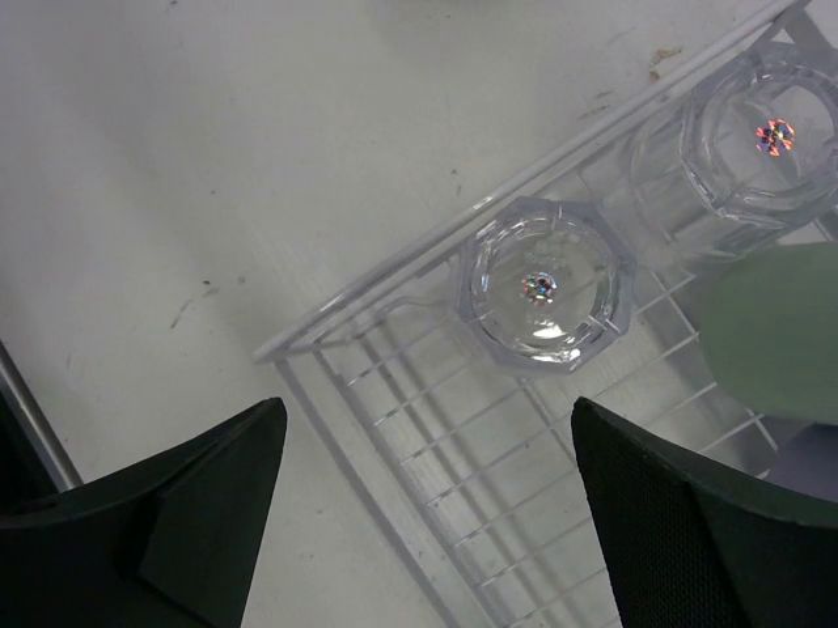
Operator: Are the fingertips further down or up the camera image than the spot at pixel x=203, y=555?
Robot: up
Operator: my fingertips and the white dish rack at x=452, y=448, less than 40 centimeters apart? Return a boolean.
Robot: true
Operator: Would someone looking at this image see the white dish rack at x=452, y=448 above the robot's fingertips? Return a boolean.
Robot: false
